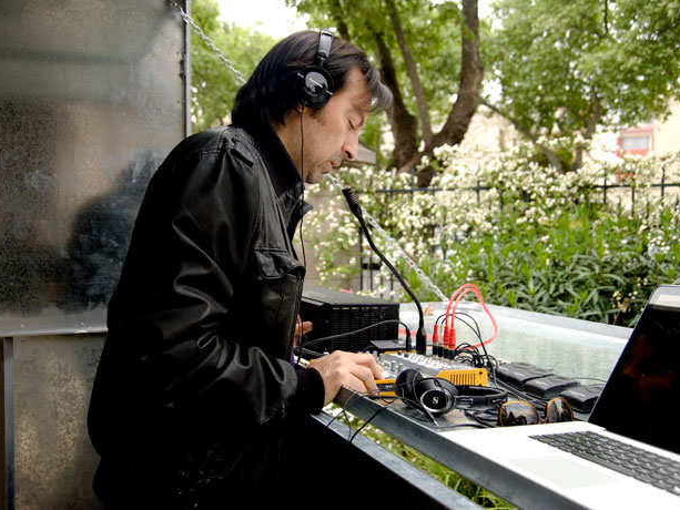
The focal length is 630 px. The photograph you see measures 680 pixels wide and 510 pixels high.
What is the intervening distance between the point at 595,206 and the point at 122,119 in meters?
4.74

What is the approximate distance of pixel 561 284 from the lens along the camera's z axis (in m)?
4.46

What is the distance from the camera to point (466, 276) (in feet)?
16.4

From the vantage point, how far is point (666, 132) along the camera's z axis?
1788 centimetres

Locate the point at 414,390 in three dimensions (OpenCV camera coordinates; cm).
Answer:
(16, 30, 139)

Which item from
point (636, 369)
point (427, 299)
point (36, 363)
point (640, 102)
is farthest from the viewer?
point (640, 102)

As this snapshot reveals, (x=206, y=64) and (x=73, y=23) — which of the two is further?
(x=206, y=64)

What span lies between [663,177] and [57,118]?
16.2 feet

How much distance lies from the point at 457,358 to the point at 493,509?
2.07 feet

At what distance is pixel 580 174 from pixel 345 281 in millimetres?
2809

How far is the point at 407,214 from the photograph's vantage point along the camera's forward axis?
21.8 feet

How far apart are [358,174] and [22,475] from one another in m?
5.57

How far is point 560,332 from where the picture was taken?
97.2 inches

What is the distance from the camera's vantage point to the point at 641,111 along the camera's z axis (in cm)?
1514

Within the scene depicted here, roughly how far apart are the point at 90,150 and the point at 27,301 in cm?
59

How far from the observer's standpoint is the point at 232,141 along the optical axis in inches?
52.3

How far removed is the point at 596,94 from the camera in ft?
53.1

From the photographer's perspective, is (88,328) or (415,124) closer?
(88,328)

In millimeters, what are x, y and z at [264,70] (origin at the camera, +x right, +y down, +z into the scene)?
(-194, -477, 1632)

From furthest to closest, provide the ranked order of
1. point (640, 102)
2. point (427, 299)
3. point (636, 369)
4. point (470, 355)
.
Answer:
point (640, 102), point (427, 299), point (470, 355), point (636, 369)

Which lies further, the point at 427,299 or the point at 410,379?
the point at 427,299

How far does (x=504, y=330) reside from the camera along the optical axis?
2515mm

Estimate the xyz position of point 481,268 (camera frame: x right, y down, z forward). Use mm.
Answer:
(1135, 111, 5025)
